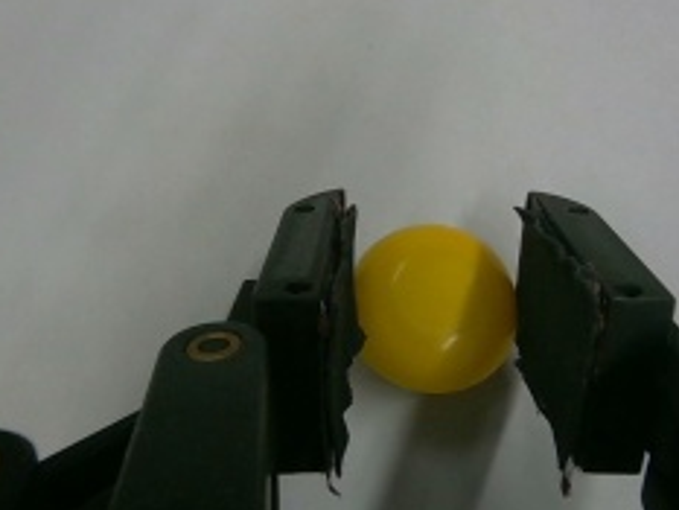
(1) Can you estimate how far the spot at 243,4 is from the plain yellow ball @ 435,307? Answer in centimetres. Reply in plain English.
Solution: The Euclidean distance from the plain yellow ball @ 435,307 to the spot at 243,4 measures 9.2 cm.
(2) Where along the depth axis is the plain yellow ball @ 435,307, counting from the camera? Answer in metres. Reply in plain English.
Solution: The plain yellow ball @ 435,307 is at a depth of 0.088 m.
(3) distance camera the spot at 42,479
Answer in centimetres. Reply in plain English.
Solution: Along the camera's viewing axis, the spot at 42,479 is 6.2 cm out.
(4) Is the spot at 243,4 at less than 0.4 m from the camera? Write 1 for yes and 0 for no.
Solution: 1
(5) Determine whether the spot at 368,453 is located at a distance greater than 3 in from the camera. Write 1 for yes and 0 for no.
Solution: 1
